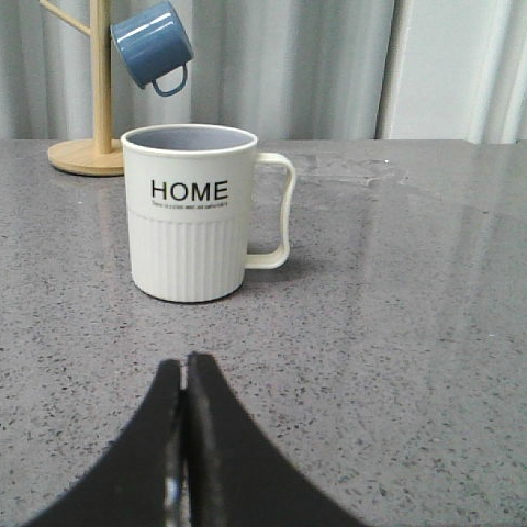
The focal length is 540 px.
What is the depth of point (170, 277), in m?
0.328
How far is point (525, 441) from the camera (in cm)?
23.2
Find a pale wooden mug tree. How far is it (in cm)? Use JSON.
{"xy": [98, 99], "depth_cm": 60.5}
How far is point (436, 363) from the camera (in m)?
0.283
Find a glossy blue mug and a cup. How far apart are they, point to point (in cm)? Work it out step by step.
Glossy blue mug: pixel (154, 45), depth ~ 55.3 cm
Cup: pixel (190, 214), depth ~ 30.8 cm
Offset in the image plane ~ 19.1 cm
Depth offset = 55.3 - 30.8 = 24.5 cm
Straight-line distance = sqrt(offset in the image plane**2 + depth offset**2) = sqrt(19.1**2 + 24.5**2) = 31.1 cm
